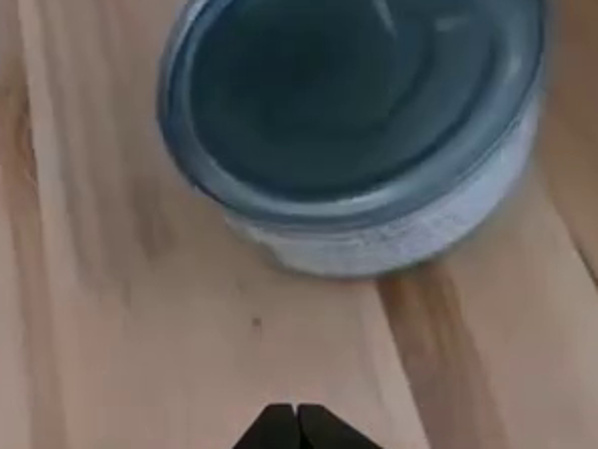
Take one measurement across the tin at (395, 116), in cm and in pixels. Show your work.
True size ≈ 8.2 cm
Edge pixels: (158, 116), (538, 116)
Size in the image = 538 − 158 = 380 px
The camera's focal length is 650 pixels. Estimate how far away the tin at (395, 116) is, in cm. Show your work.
Depth = focal length × true size / size in the image = 650 × 8.2 / 380 = 14.0 cm
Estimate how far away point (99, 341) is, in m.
0.182
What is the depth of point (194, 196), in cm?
18.6
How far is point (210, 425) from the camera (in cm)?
16.2
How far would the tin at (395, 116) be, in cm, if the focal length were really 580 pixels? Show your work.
Depth = focal length × true size / size in the image = 580 × 8.2 / 380 = 12.5 cm
